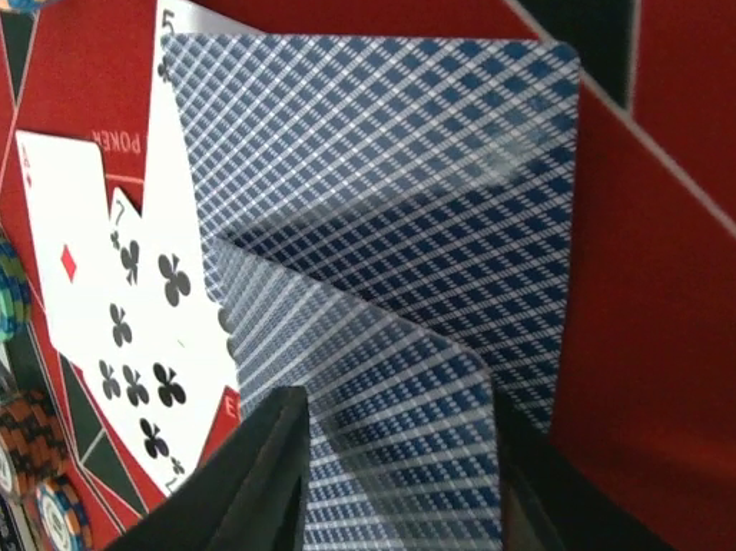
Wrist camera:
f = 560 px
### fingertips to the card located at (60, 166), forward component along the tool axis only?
Around 98 millimeters to go.

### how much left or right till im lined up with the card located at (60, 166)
About 105 millimeters to the left.

